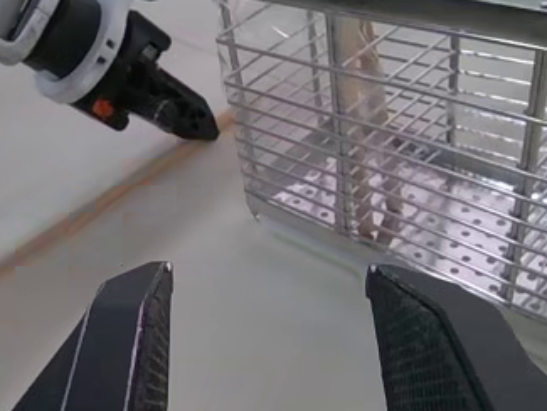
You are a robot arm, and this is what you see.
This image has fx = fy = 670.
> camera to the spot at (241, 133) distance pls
33.2 cm.
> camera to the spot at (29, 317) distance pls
32.0 cm.
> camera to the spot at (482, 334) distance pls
7.6 cm.
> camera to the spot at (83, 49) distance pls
34.0 cm.
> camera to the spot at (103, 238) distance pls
36.2 cm.
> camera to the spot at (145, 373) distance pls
6.9 cm.
